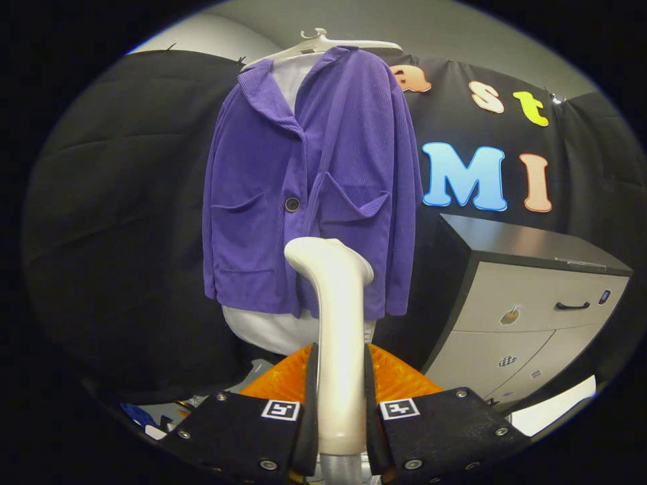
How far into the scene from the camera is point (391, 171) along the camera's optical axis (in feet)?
0.987

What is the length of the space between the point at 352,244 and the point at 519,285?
28.6 centimetres

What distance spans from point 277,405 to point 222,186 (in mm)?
397

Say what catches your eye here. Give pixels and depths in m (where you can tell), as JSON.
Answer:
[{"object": "white hanger", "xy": [322, 44]}, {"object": "purple corduroy jacket", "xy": [312, 188], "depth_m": 0.310}, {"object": "white plastic garment steamer", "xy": [337, 324]}, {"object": "grey drawer cabinet", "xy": [528, 296]}]

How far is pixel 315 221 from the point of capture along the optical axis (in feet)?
1.025

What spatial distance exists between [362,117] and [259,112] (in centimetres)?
16.9

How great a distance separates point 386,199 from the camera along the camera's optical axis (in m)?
0.305

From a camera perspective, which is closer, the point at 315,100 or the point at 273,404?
the point at 273,404

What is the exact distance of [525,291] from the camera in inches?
9.28

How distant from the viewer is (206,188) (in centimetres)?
39.2

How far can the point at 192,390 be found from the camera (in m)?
0.743

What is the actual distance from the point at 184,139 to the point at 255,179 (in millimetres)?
699

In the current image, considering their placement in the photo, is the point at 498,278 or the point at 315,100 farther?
the point at 315,100

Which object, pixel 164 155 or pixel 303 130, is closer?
pixel 303 130

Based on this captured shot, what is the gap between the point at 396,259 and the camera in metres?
0.334

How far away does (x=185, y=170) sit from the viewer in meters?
0.740

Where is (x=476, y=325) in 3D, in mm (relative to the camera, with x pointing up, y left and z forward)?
(-160, -258, 285)

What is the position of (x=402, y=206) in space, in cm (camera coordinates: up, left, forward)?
(6.4, -11.9, 31.9)
